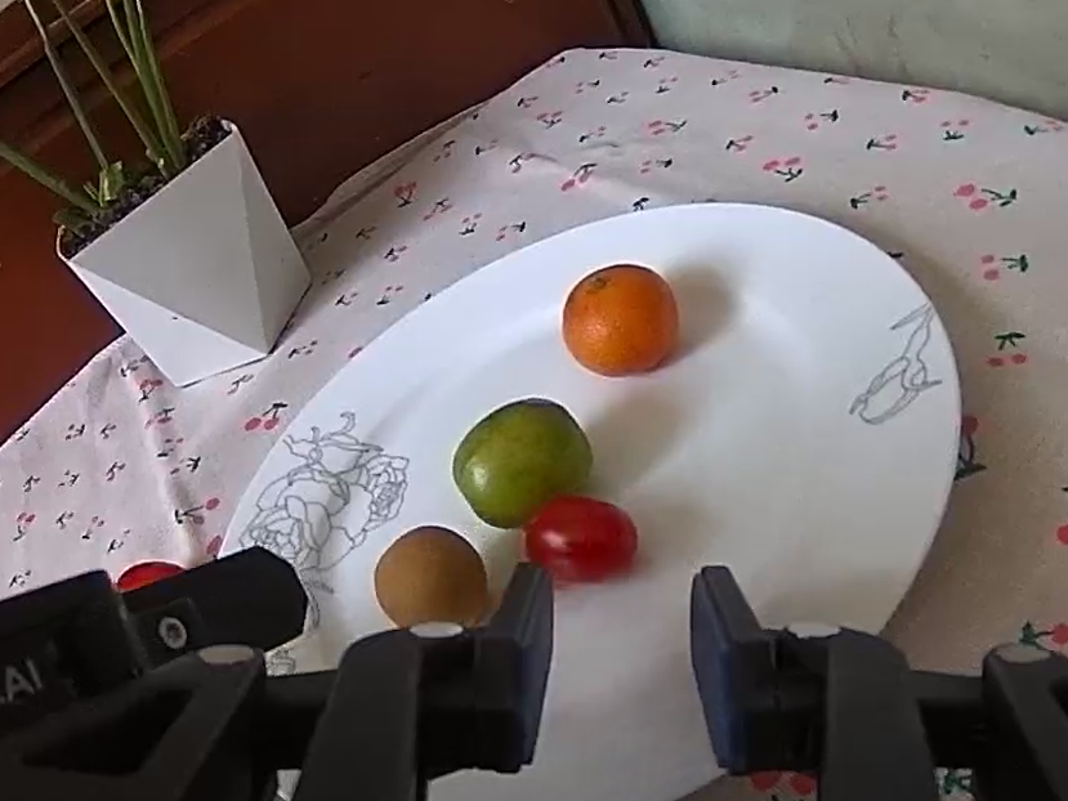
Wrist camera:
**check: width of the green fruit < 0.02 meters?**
Nope

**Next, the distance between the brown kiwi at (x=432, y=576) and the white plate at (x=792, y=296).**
Somewhere around 0.119 meters.

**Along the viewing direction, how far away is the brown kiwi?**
About 0.199 meters.

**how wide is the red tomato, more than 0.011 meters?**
Yep

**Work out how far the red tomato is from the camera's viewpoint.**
It's roughly 0.206 meters from the lens.

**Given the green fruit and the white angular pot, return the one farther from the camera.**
I think the white angular pot.

